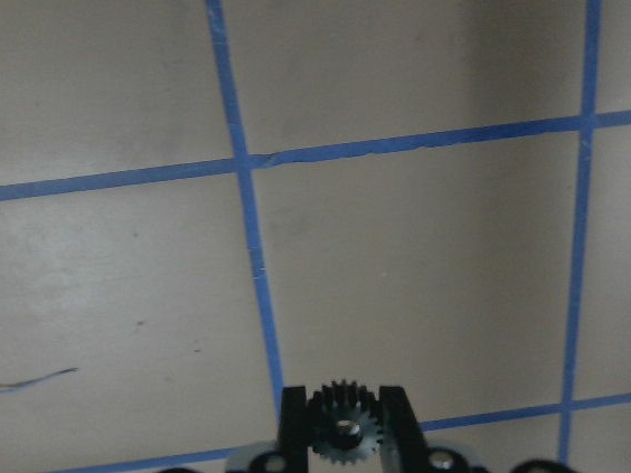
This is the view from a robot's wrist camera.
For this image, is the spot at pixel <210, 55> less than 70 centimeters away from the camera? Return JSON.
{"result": true}
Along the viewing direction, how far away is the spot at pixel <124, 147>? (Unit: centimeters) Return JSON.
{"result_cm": 33.8}
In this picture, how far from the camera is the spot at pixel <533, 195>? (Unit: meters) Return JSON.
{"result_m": 0.376}
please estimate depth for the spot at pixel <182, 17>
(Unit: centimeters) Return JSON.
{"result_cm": 31.4}
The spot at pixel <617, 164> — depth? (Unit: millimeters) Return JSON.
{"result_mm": 373}
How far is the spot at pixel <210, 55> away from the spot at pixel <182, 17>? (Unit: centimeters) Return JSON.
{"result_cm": 2.7}
